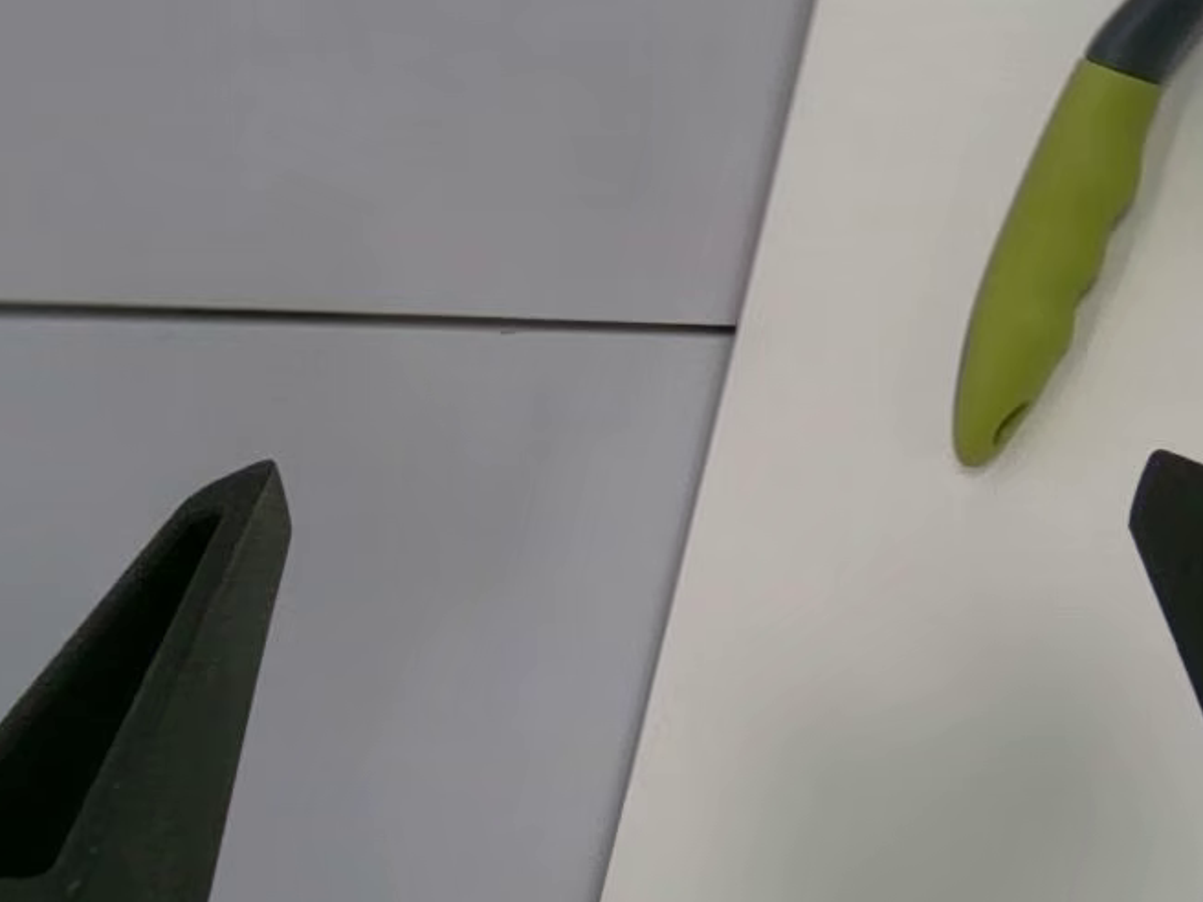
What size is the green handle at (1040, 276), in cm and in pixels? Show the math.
True span ≈ 11.5 cm
Edge pixels: (963, 461), (1124, 76)
Apparent span = √((1124 − 963)² + (461 − 76)²) = 417 px
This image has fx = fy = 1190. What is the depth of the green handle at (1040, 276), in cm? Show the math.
Depth = focal length × true span ÷ apparent span = 1190 × 11.5 ÷ 417 = 32.8 cm
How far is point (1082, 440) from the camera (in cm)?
35.7
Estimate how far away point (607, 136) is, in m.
0.390
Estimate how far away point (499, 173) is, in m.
0.370
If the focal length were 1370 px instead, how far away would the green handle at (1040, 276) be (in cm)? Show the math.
Depth = focal length × true span ÷ apparent span = 1370 × 11.5 ÷ 417 = 37.8 cm
